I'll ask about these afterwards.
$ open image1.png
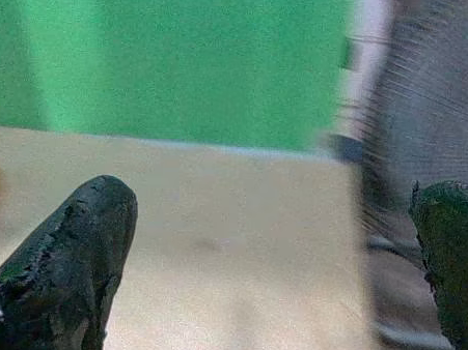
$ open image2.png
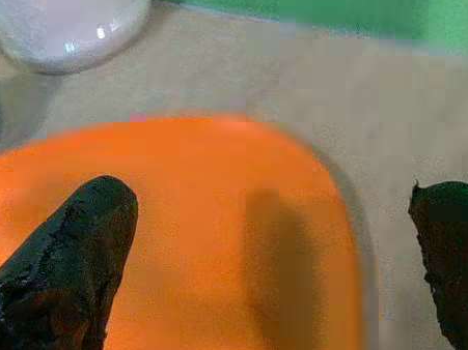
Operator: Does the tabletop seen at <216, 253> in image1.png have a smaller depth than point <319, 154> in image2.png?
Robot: Nope.
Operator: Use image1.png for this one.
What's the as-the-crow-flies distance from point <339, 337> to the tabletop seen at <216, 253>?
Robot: 11.2 centimeters.
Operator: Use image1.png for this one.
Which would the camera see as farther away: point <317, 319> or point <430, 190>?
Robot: Point <317, 319>.
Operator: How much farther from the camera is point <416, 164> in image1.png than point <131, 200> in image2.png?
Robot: 37.5 centimeters.
